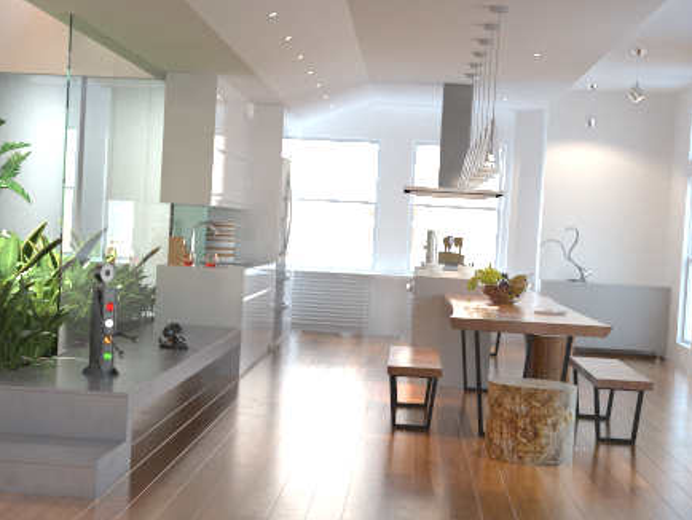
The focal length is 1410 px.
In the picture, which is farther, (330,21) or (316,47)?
(316,47)

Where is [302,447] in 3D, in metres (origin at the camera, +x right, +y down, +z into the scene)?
(-0.23, 0.99, 7.44)

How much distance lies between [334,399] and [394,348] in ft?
1.88

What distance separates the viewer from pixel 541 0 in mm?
8239

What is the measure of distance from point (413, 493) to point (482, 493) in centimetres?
33

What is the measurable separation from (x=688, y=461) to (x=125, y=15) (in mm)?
3914

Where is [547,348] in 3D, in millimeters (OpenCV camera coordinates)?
(1486, 657, 10540)

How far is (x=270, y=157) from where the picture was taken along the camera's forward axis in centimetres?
1314

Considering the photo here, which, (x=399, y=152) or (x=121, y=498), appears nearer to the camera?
(x=121, y=498)

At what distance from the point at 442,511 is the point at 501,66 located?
6.17m

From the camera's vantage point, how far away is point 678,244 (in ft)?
47.2

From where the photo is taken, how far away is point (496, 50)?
1052 centimetres

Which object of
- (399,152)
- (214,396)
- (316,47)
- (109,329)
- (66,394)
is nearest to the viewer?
(66,394)

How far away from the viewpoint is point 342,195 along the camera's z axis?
15851mm

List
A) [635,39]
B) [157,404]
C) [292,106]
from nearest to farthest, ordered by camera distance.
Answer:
[157,404] → [635,39] → [292,106]

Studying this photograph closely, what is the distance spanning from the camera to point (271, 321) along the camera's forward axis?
42.8 feet

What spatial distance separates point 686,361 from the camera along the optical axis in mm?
13613

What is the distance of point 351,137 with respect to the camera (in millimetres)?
15692

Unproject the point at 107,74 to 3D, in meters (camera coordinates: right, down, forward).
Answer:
(-1.47, -1.15, 8.69)

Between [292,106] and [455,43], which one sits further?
[292,106]

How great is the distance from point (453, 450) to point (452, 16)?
289cm

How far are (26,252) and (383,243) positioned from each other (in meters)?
6.31

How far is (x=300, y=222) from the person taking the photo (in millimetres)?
15845
